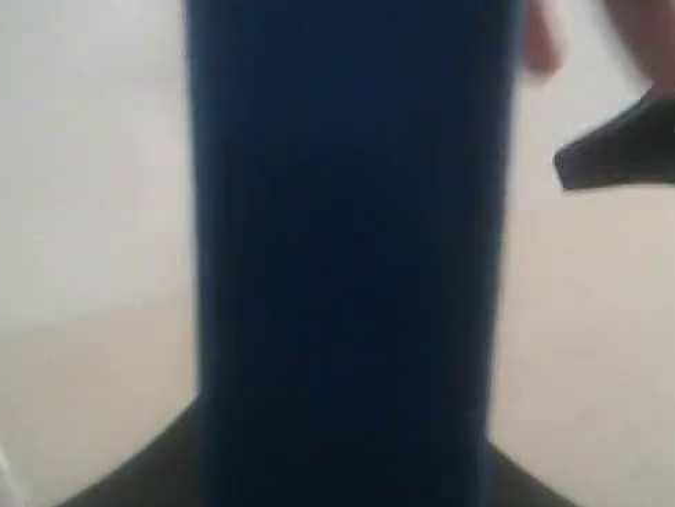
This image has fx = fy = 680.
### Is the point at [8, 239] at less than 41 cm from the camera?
No.

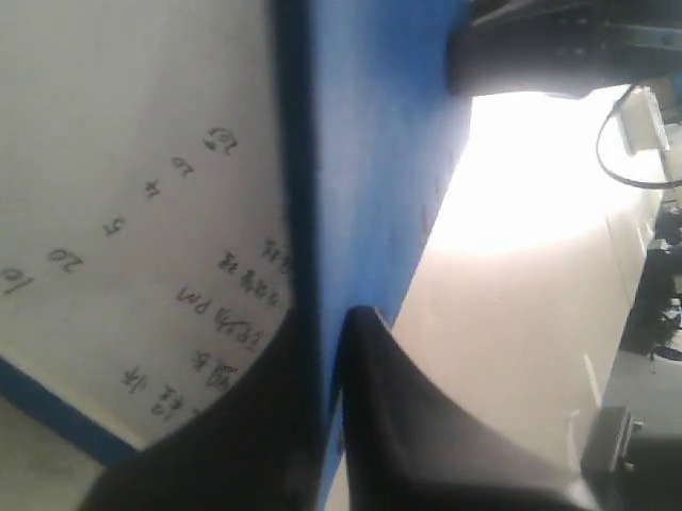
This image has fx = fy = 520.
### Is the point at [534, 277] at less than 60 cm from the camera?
Yes.

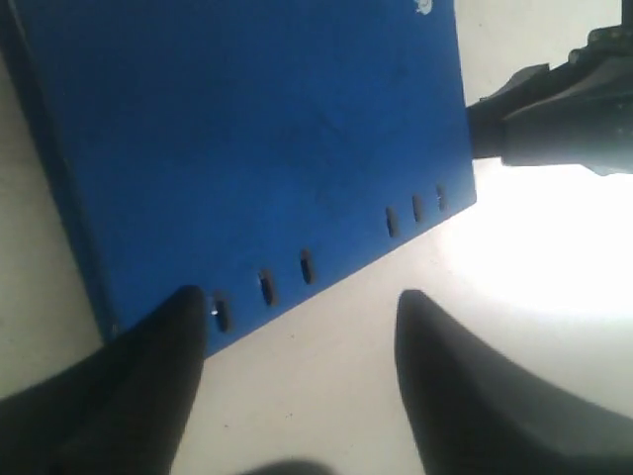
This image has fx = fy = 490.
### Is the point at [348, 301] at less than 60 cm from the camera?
Yes.

